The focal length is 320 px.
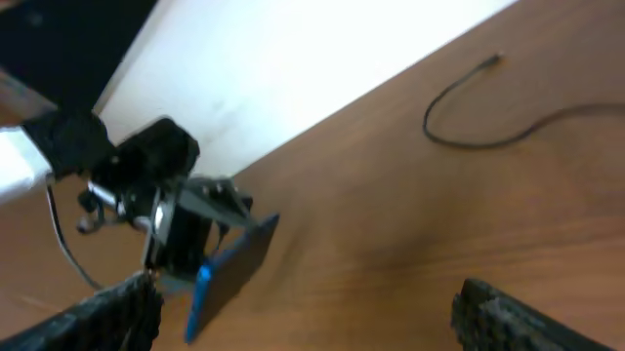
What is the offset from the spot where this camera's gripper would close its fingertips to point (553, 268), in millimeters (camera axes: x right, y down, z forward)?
(180, 35, 136)

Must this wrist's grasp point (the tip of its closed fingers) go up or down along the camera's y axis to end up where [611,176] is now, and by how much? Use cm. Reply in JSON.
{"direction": "up", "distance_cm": 3.3}

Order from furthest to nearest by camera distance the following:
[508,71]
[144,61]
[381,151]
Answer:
[144,61]
[381,151]
[508,71]

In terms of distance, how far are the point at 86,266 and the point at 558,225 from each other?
1056 millimetres

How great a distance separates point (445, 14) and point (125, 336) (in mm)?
586

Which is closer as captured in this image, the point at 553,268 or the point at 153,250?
the point at 553,268

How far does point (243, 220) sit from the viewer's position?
30.1 centimetres

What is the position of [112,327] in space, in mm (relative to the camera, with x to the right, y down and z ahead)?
(-46, 36, 74)

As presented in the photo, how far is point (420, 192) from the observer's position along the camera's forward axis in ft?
1.222

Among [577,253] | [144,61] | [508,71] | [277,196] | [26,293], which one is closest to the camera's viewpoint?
[577,253]

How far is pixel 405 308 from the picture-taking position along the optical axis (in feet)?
0.961

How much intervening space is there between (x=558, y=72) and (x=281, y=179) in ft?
1.581

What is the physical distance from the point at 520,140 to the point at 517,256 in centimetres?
12.9

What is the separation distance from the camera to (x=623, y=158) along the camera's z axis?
24.4cm

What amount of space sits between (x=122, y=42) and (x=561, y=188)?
2.723ft

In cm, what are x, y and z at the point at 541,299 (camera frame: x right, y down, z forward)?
(16.6, 9.0, 22.5)

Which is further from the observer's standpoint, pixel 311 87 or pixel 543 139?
pixel 311 87

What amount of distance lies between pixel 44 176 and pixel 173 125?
0.148 metres

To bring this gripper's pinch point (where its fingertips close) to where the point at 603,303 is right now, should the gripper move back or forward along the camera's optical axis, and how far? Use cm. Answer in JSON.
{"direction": "forward", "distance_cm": 10.7}

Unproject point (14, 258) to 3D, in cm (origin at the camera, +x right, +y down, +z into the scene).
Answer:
(-73.8, 21.1, 78.4)

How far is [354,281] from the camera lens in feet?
1.171

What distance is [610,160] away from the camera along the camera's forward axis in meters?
0.249

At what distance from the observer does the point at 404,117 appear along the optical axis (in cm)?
49.3

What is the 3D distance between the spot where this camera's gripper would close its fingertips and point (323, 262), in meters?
0.330

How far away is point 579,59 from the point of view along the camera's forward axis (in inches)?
13.00

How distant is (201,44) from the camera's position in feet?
2.104

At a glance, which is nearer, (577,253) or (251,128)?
(577,253)
